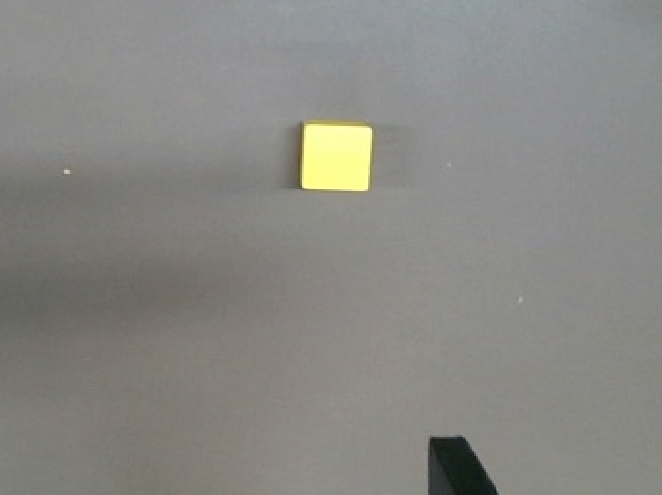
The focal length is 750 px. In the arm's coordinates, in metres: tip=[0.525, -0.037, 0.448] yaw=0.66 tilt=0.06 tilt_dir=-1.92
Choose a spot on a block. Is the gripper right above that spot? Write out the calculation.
Block: pixel (333, 157)
Going straight down, the gripper lands at: (269, 171)
Error right in the image: about 0.050 m
Error up in the image: about 0.017 m
Image right, in the arm's axes = (cos(yaw), sin(yaw)) = (cos(0.66), sin(0.66)) = (0.790, 0.613)
Image up, in the arm's axes = (-sin(yaw), cos(yaw)) = (-0.613, 0.790)
Move = error right * image right + error up * image up = 0.050 * (0.790, 0.613) + 0.017 * (-0.613, 0.790) = (0.029, 0.044) m
Goal = tip + move = (0.525, -0.037) + (0.029, 0.044) = (0.554, 0.007) m
Distance to move = sqrt(0.029^2 + 0.044^2) = 0.053 m
Lined up (within 0.02 m)? 0.053 >= 0.02, so no
